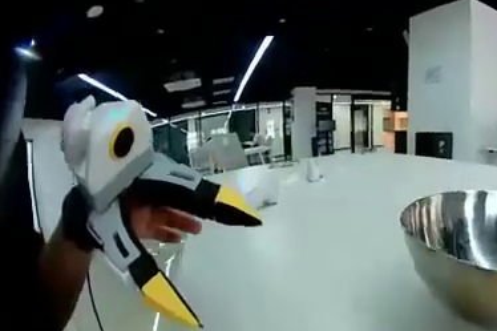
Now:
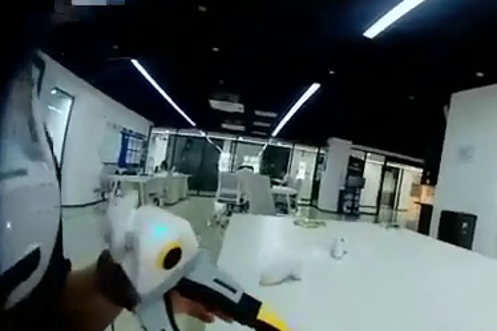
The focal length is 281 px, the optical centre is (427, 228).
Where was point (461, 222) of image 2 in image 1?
[438, 141]
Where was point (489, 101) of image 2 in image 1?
[449, 19]
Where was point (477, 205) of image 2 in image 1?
[451, 122]
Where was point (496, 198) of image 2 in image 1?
[469, 113]
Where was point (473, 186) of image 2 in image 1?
[445, 105]
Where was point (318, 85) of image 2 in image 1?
[271, 37]
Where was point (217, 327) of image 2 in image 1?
[192, 262]
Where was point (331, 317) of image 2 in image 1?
[309, 226]
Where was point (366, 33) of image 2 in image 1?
out of view
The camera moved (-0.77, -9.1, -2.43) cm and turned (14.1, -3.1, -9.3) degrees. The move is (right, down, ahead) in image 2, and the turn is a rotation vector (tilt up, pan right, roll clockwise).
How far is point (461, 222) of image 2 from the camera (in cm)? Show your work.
Match in image 1: (438, 141)
Lens distortion: small
Without the rotation = (438, 141) rotated by (-14.1, 3.1, 9.3) degrees = (460, 216)
Disparity in y = 216 − 222 = -6 px, too small to triangulate
Estimated depth ≈ 303.0 cm
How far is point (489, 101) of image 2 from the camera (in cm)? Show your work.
Match in image 1: (449, 19)
Lens distortion: too large to triangulate
Estimated depth ≈ 306.4 cm
